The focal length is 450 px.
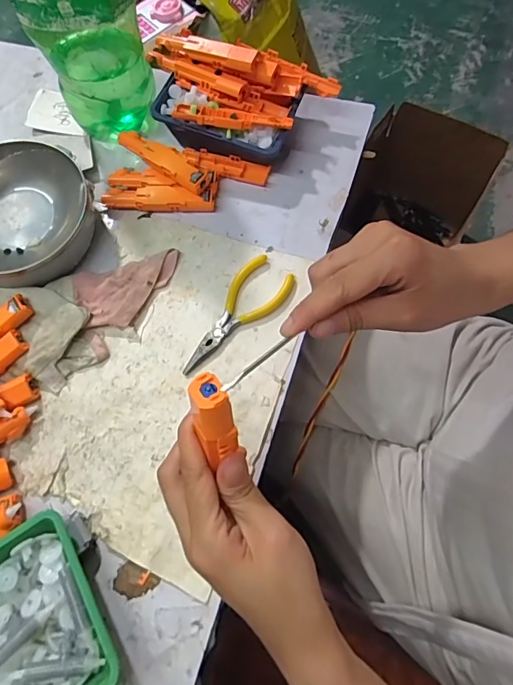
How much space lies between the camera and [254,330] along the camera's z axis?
0.409 metres

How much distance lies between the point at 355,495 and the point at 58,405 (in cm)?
30.7

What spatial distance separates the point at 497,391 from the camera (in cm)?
45.1

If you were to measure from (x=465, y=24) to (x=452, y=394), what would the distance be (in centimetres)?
136.6

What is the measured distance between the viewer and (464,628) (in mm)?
377

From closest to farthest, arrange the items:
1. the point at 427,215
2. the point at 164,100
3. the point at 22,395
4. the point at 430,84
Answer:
the point at 22,395
the point at 164,100
the point at 427,215
the point at 430,84

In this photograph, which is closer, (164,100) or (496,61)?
(164,100)

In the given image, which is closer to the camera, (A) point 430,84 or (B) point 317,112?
(B) point 317,112

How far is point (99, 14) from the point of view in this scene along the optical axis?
0.324 metres

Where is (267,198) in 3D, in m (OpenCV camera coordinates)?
(0.011, -0.151, 0.450)

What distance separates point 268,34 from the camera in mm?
550

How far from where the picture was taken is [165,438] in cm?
38.2

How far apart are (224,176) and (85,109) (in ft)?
0.591

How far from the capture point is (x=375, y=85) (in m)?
1.275

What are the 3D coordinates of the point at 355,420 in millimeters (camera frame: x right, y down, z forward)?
(99, 73, 517)

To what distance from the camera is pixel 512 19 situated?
1274 mm

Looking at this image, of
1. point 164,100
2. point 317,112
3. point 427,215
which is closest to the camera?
point 164,100

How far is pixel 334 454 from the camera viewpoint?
0.524m

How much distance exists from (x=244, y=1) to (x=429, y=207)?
0.783 meters

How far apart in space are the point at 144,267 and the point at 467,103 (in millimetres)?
1224

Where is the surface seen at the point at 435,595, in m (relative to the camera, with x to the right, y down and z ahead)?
(0.146, 0.204, 0.461)

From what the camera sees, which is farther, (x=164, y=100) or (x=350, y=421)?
(x=350, y=421)

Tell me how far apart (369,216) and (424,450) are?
0.832 meters
